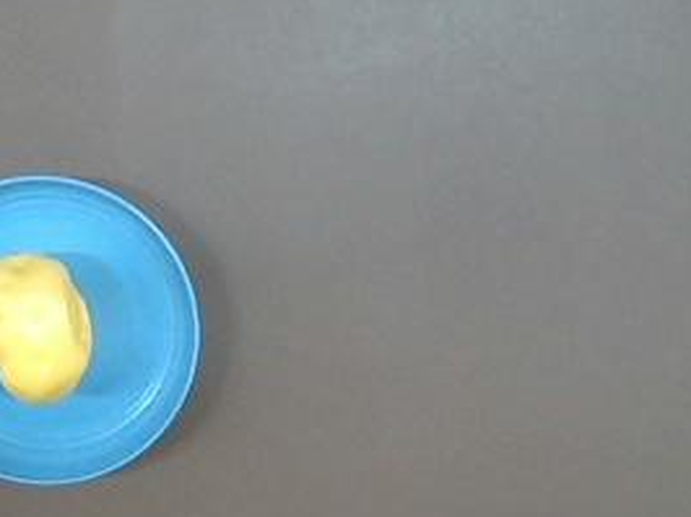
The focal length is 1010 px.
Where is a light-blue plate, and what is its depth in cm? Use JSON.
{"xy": [128, 271], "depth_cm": 63.9}
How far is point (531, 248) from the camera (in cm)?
63.6
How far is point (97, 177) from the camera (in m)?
0.64
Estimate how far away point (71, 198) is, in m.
0.64
